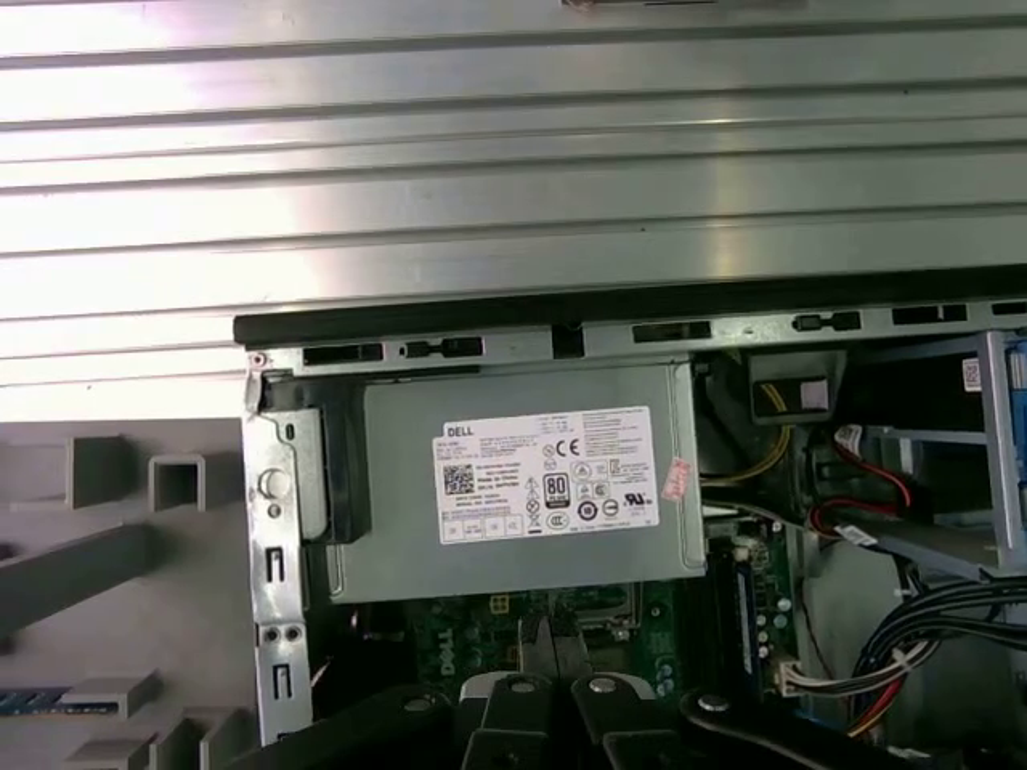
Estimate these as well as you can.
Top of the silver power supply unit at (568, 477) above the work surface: 6 in
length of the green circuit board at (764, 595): 3 in
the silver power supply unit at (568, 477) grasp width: 3 in
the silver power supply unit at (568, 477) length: 4 in
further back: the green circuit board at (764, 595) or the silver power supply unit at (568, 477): the green circuit board
